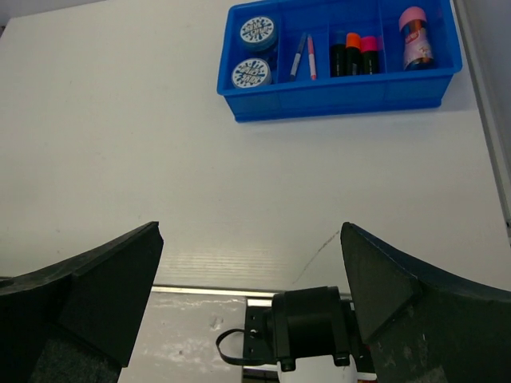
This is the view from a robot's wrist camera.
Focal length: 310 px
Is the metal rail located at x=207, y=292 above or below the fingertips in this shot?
below

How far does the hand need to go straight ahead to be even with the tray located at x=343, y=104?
34 centimetres

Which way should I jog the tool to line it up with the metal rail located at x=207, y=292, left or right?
left

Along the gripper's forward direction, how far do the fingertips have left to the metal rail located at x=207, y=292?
10 centimetres

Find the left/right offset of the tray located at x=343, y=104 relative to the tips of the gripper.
right 13 centimetres

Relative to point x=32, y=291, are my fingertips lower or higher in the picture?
higher

